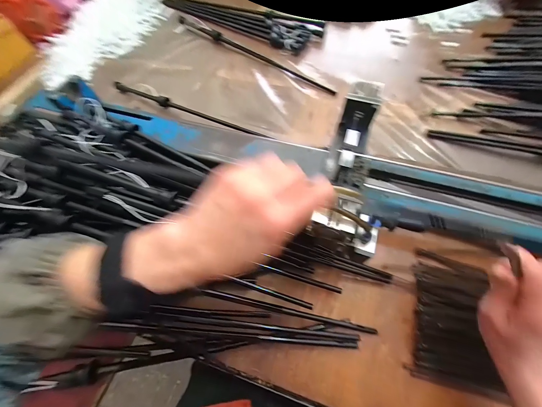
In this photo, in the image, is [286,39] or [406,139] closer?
[406,139]

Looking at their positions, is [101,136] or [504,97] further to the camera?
[504,97]

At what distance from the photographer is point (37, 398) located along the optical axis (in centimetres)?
28.0

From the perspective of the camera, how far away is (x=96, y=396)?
12.51 inches

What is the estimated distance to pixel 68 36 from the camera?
0.698 metres

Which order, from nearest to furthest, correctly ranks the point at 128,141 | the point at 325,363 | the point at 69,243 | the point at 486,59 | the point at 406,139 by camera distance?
the point at 69,243
the point at 325,363
the point at 128,141
the point at 406,139
the point at 486,59

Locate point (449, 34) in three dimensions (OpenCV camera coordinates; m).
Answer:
(0.509, -0.481, 0.650)

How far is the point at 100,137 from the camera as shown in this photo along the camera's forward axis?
0.424 m

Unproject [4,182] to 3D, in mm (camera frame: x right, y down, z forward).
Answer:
(-432, -35, 370)

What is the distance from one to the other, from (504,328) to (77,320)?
15.75 inches

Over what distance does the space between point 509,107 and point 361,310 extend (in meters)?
0.581

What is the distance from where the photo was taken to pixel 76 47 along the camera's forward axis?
69.8cm

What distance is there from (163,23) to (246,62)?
0.341 meters

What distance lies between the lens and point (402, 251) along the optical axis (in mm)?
412

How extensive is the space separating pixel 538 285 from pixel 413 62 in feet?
2.070

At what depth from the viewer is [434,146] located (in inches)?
19.25

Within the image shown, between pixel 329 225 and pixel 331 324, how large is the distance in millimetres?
190

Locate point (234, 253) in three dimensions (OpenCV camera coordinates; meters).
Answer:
(-0.027, 0.037, 0.171)

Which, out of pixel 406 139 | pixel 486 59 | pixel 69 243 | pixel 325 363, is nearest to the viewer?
pixel 69 243

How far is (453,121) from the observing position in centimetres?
52.0

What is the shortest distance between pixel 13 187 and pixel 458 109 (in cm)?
89.1

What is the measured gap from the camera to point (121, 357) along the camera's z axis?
1.133ft

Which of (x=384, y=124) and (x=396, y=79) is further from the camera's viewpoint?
(x=396, y=79)
